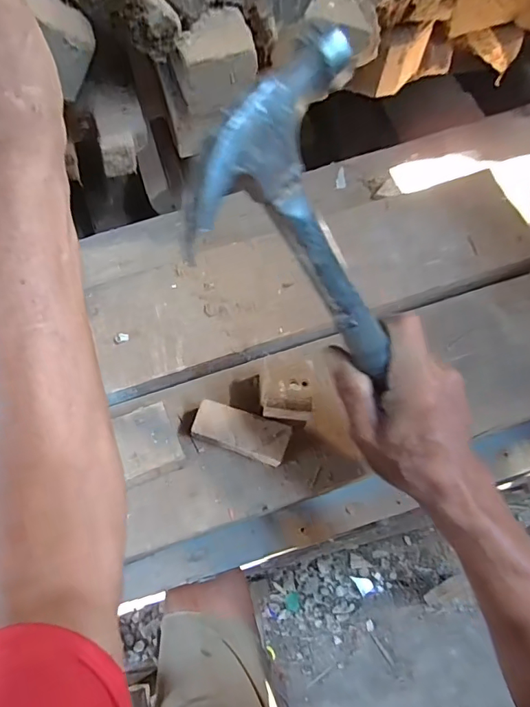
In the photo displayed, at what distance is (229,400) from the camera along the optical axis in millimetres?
475

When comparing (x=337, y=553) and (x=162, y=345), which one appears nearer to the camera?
(x=162, y=345)

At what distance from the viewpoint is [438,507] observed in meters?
0.334

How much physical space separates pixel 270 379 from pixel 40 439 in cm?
23.2

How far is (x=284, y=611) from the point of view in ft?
5.085

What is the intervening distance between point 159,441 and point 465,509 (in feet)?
0.812

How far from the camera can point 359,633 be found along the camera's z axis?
5.049ft

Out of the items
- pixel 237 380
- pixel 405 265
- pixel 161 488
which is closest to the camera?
pixel 161 488

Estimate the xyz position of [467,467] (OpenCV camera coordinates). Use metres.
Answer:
(0.139, 0.082, 0.338)

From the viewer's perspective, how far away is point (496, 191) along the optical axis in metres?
0.596

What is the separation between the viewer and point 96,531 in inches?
10.16

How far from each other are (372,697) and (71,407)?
5.712 feet

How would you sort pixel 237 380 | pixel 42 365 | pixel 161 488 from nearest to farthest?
pixel 42 365, pixel 161 488, pixel 237 380

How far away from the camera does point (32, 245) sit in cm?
25.8

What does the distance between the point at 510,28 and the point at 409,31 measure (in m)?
0.163

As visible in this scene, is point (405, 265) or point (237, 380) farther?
point (405, 265)

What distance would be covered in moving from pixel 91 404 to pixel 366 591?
1.629m

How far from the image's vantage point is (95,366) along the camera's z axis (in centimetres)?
28.2

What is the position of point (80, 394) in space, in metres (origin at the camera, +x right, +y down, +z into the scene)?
(-0.108, 0.025, 0.265)

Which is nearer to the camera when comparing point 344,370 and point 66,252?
point 66,252

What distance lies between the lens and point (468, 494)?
0.332 meters

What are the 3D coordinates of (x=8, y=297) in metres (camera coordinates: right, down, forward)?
(-0.141, -0.029, 0.252)

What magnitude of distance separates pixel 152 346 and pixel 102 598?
0.883ft
